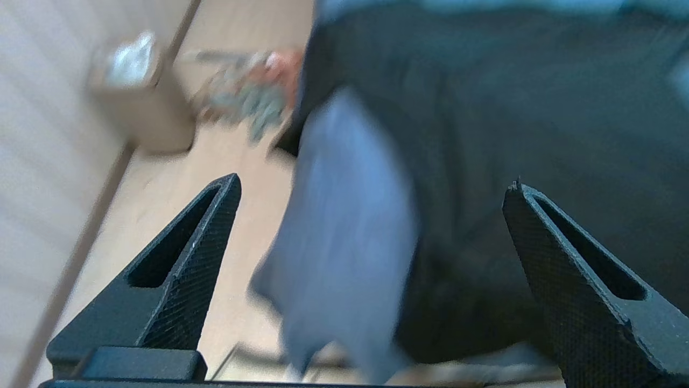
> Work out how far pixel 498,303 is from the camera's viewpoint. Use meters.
~0.329 meters.
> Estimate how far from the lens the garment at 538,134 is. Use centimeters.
~40.6 centimeters.
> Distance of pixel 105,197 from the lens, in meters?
~1.050 meters.
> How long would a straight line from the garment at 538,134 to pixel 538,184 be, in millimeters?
~71 millimeters.
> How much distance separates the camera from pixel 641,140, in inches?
~16.1 inches.
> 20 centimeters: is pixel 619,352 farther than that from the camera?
Nope.
